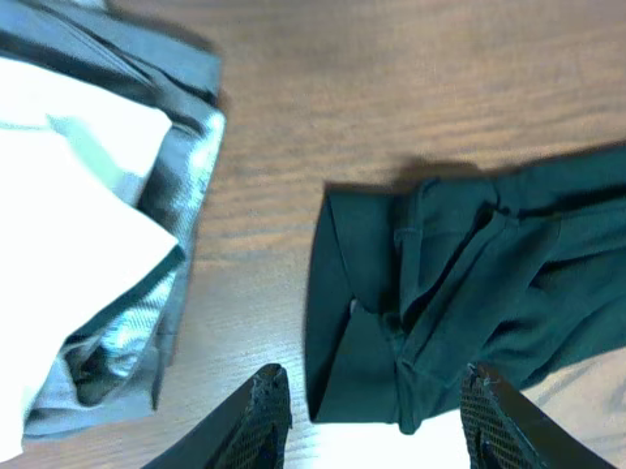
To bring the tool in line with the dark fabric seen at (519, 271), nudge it right.
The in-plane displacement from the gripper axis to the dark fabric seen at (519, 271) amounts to 116 mm right and 105 mm down.
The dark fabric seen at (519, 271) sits 342 mm from the camera.
